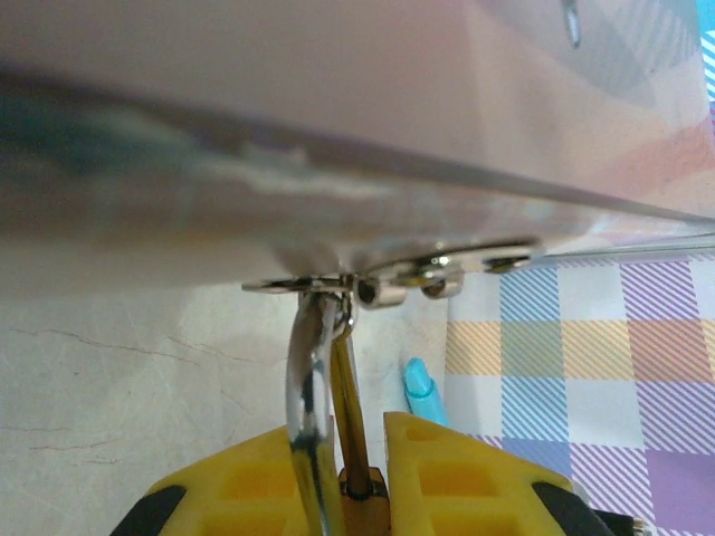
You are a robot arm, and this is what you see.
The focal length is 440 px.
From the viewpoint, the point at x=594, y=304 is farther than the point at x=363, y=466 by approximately 58 centimetres.
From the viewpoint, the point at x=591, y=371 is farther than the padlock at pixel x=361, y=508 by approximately 54 centimetres.
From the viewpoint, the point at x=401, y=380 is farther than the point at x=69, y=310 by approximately 31 centimetres.
